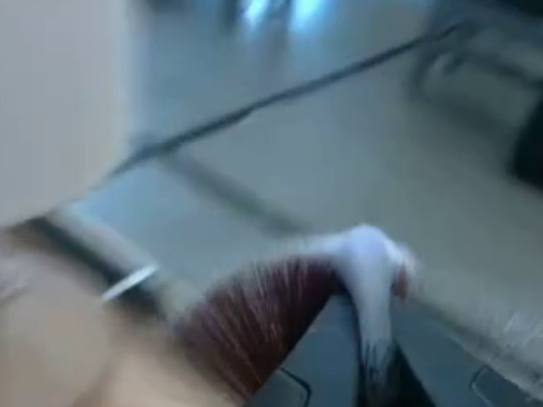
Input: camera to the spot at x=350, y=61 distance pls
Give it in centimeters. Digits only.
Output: 317.7
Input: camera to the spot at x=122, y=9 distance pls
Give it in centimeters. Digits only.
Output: 22.0
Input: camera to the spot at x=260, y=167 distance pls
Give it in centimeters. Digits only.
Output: 217.0
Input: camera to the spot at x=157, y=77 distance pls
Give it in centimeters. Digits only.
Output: 265.5
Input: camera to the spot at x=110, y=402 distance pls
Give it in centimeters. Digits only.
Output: 34.7
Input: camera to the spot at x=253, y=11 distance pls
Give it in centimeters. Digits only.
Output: 357.8
